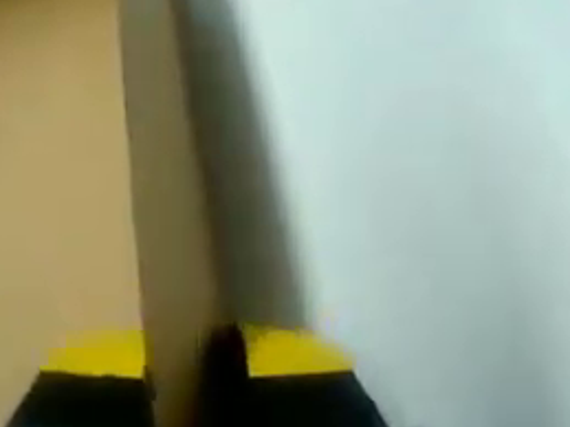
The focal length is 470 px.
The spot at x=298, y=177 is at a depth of 17 centimeters.
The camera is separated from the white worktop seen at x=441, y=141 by 18 centimeters.
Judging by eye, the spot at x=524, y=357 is 14 centimeters from the camera.
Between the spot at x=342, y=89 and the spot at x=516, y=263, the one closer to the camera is the spot at x=516, y=263.
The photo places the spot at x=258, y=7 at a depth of 20 centimeters.
